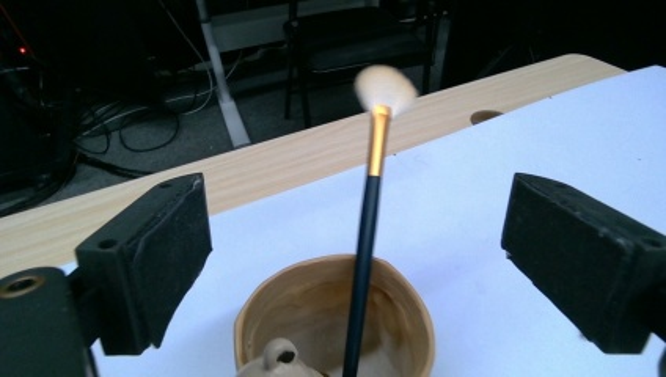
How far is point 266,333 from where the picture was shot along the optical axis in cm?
15.1

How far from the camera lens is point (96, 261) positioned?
0.201 ft

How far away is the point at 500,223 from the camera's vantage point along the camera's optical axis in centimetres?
25.6

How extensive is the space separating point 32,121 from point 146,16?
0.595m

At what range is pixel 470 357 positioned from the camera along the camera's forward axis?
0.618 feet

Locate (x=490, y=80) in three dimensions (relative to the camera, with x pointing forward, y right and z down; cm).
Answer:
(45.4, 21.1, -14.4)

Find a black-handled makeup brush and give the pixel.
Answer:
(362, 236)

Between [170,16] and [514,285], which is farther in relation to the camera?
[170,16]

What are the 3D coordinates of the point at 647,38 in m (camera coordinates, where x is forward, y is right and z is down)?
(0.911, 0.845, -0.403)

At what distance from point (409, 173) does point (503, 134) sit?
4.54 inches

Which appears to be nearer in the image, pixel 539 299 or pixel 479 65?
pixel 539 299

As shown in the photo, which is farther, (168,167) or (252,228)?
(168,167)

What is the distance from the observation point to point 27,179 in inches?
47.88

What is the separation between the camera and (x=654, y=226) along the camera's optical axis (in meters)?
0.251

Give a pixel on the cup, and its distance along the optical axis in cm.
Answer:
[263,310], 14.3 cm

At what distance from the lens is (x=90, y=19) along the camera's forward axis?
1.206 m

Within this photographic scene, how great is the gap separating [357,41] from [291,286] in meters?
1.026

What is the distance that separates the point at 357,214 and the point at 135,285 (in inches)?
8.14

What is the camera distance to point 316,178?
31.5 cm
